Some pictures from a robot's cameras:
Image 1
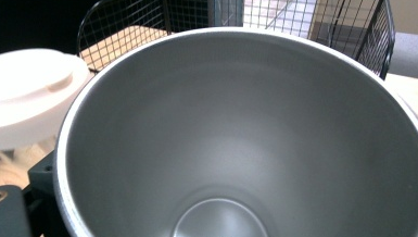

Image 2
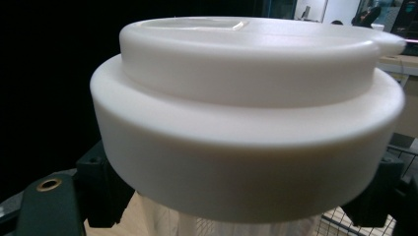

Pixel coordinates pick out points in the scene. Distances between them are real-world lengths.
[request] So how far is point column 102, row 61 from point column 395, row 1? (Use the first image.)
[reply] 155.2 cm
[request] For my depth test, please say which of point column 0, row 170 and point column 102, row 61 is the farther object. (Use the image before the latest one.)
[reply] point column 102, row 61
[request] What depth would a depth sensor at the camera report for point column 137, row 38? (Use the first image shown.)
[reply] 61.6 cm
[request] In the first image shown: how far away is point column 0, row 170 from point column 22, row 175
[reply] 3.9 cm
